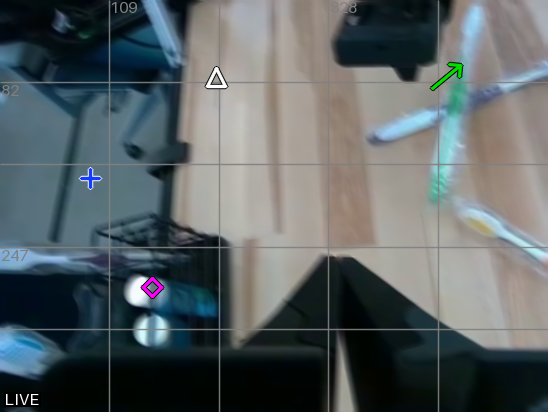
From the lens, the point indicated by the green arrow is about 12.7 inches away.
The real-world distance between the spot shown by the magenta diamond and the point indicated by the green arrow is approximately 12.6 inches.
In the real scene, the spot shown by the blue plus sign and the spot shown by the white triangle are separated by 64.1 inches, point to point.
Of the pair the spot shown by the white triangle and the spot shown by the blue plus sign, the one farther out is the spot shown by the blue plus sign.
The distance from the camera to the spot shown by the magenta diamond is 11.4 inches.
